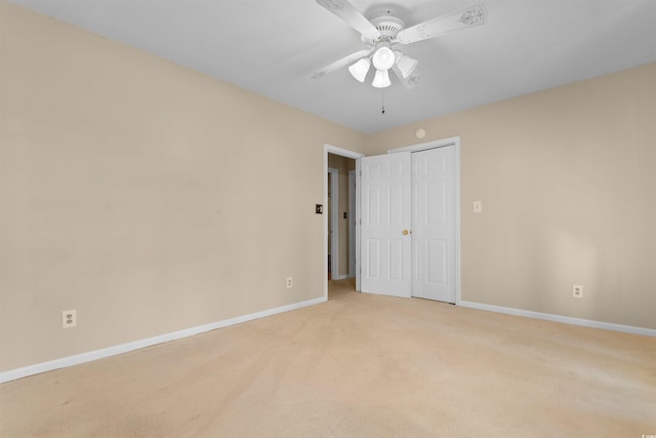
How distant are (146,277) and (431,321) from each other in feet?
9.05

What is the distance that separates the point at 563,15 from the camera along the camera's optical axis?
2.22 meters

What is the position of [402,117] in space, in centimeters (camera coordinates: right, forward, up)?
(101, 432, 138)

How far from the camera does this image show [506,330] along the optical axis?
3.05 metres

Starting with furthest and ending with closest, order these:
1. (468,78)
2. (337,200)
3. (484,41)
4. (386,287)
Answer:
1. (337,200)
2. (386,287)
3. (468,78)
4. (484,41)

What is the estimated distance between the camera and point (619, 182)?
303 centimetres

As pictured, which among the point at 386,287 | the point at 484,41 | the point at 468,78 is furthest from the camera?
the point at 386,287

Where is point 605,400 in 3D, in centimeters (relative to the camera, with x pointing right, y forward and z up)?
(158, 182, -103)

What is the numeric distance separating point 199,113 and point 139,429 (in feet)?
8.37

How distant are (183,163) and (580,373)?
11.5 feet

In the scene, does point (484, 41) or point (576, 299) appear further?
point (576, 299)

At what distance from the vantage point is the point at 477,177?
397cm

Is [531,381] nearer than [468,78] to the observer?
Yes

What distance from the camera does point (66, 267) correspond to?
2.29 metres

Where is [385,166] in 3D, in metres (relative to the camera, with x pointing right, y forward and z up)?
(0.86, 4.73, 0.78)

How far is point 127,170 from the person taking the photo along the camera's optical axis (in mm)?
2604

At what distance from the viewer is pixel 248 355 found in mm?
2463

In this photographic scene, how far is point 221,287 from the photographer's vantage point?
3180 mm

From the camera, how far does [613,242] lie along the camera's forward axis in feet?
9.99

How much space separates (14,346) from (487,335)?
3.61 metres

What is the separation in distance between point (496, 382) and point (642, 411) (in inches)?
27.1

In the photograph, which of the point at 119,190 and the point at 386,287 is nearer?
the point at 119,190

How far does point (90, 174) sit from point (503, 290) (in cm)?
424
